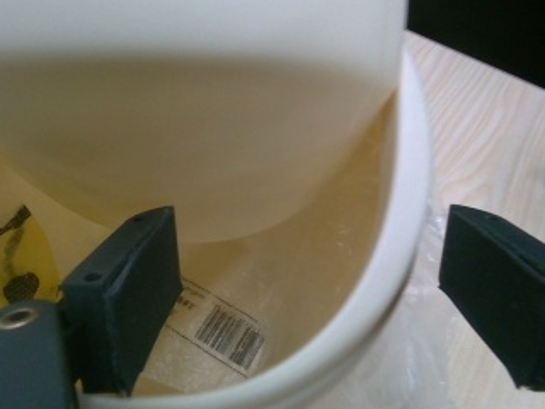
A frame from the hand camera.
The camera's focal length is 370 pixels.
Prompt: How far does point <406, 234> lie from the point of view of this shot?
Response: 80 millimeters.

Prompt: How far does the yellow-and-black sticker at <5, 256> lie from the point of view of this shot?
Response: 115 millimeters.

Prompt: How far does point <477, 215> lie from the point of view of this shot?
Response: 90 millimeters.

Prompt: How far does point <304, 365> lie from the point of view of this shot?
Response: 72 millimeters.

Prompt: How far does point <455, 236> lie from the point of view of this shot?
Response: 92 millimeters.

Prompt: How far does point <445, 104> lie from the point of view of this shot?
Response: 366 millimeters.

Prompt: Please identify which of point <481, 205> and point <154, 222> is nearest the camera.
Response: Point <154, 222>.

